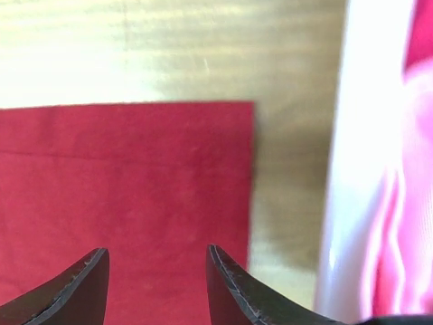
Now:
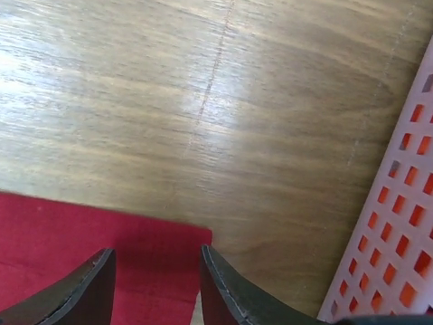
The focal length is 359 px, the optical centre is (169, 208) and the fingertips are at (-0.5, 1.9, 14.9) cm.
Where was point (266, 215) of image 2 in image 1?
[291, 77]
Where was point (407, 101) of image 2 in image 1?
out of view
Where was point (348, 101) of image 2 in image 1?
out of view
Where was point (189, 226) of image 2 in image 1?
[234, 102]
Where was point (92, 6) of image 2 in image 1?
out of view
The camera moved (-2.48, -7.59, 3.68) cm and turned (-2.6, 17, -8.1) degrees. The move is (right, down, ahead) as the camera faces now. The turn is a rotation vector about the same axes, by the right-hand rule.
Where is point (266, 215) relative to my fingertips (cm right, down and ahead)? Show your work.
Same point in image 1: (291, 77)
Lens distortion: small
With the camera's turn undone = (291, 77) rotated by (2.6, -17, 8.1) degrees = (199, 77)
Disparity in y = 77 − 215 = -138 px
Pixels from centre = 77 − 208 = -131 px
Depth = (focal length × move down − pixels from centre × move ahead) ÷ disparity = (359 × (-7.59) − (-131) × 3.68) ÷ (-138) = (-2724.81 − (-482.08)) ÷ (-138) = -2242.73 ÷ (-138) = 16.3 cm
Right of the camera = (x − centre x) × depth ÷ focal length = (266 − 169) × 16.3 ÷ 359 = 4.4 cm
Down from the camera = (y − centre y) × depth ÷ focal length = (215 − 208) × 16.3 ÷ 359 = 0.3 cm
Offset = (right, down, depth) − fingertips = (4.4, 0.3, 16.3) − (-0.5, 1.9, 14.9) = (4.9, -1.6, 1.4) cm
Between the fingers? no
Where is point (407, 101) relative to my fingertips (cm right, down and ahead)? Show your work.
Same point in image 1: out of view, so can't triangulate
Depth ≈ 13.9 cm
Right of the camera ≈ 9.4 cm
Down from the camera ≈ -4.2 cm
Offset = (right, down, depth) − fingertips = (9.4, -4.2, 13.9) − (-0.5, 1.9, 14.9) = (9.9, -6.1, -1.0) cm
Between the fingers? no
